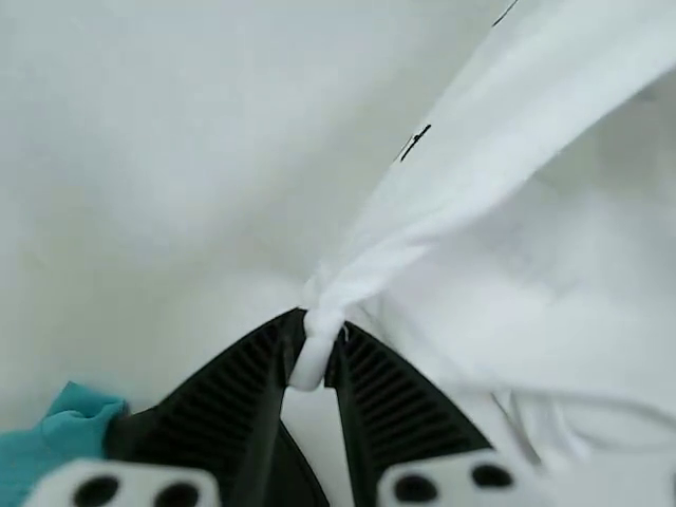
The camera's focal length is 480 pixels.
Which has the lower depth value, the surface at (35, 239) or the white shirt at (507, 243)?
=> The white shirt at (507, 243).
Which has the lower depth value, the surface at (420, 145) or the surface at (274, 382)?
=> The surface at (274, 382).
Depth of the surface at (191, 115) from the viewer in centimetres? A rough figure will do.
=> The camera is 24 centimetres from the surface at (191, 115).
